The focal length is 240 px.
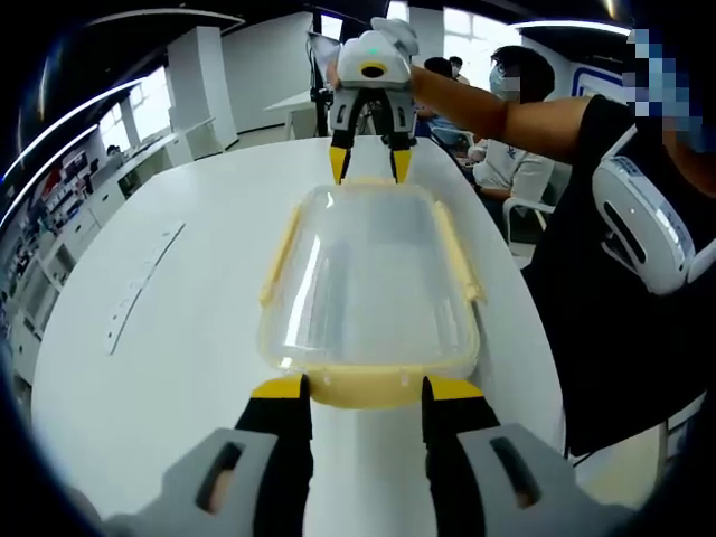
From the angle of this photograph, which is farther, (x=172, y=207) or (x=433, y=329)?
(x=172, y=207)

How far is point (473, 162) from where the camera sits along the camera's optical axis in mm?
1058

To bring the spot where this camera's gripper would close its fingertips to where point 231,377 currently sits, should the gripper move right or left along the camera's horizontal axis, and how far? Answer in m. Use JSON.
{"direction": "left", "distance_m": 0.125}

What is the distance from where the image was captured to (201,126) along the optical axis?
2.679m

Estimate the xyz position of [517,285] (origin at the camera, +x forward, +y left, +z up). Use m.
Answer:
(0.250, -0.193, -0.023)

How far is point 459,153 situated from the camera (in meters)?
1.501

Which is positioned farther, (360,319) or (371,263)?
(371,263)

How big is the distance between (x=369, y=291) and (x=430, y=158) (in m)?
0.432

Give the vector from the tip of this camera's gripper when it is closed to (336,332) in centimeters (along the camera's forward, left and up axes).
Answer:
(8.2, 2.2, -0.8)

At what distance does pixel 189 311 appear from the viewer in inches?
9.16

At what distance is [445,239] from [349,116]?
0.577 feet

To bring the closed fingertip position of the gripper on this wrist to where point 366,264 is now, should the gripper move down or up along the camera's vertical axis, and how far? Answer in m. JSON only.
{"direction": "up", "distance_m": 0.054}

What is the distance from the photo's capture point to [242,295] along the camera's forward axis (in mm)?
251

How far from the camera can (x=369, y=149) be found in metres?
0.559

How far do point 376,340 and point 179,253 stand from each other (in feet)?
1.149

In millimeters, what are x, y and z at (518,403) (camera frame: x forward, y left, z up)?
(156, -144, -126)

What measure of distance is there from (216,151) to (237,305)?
4177 mm

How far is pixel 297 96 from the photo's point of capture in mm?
2088

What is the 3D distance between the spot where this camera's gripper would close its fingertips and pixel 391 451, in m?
0.099

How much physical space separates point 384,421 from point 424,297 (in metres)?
0.127

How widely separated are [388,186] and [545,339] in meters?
0.252

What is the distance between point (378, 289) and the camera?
0.242 meters

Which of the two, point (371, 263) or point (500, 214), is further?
point (500, 214)

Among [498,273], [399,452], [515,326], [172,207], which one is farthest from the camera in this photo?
[172,207]

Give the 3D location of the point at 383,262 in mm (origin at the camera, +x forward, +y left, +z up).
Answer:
(266, -22, 6)

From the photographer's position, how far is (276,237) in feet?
1.049

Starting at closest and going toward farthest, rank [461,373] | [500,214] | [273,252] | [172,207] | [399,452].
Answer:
[461,373]
[399,452]
[273,252]
[172,207]
[500,214]
